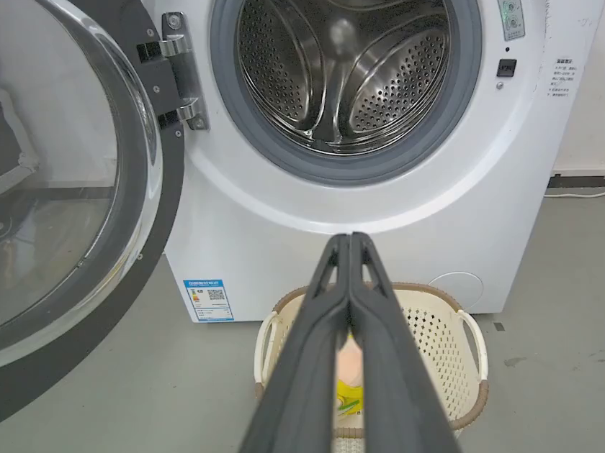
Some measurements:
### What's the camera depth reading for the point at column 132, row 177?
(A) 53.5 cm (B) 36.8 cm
(B) 36.8 cm

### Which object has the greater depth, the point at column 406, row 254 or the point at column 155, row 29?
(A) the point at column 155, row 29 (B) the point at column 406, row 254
(B) the point at column 406, row 254

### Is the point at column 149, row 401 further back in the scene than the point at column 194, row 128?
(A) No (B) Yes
(B) Yes

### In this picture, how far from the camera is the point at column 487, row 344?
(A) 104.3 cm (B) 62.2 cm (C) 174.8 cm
(B) 62.2 cm

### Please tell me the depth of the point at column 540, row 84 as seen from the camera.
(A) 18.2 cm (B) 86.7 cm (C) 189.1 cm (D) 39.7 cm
(D) 39.7 cm

